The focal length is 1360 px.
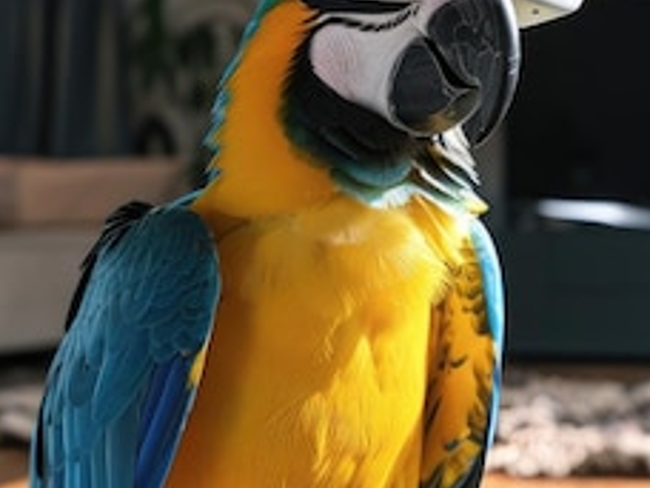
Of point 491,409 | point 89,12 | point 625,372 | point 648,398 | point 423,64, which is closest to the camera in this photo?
point 423,64

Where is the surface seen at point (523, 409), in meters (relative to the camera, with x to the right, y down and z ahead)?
(0.37, 0.31, 2.53)

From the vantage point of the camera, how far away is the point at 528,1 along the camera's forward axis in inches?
24.0

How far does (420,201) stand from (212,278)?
12 cm

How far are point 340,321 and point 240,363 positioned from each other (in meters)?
0.06

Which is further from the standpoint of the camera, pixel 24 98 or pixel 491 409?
pixel 24 98

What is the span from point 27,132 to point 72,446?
496 centimetres

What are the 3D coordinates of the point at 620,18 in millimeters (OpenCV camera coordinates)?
(972, -744, 4409)

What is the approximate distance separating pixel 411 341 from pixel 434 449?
105mm

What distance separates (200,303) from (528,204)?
13.0ft

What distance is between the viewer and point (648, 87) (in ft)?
14.4

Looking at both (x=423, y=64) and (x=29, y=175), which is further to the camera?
(x=29, y=175)

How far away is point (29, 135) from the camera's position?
217 inches

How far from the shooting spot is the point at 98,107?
5655 millimetres

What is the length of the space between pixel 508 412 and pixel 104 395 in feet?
6.26

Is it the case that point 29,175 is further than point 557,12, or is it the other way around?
point 29,175

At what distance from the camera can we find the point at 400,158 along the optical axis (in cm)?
67

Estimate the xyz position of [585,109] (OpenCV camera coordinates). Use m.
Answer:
(0.87, -0.45, 4.46)

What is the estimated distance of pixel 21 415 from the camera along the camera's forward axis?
100 inches

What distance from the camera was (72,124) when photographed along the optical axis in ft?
18.0

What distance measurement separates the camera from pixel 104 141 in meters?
5.68

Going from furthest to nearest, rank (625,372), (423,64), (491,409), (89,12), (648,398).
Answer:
(89,12) > (625,372) > (648,398) > (491,409) > (423,64)

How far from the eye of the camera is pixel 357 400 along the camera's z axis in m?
0.68
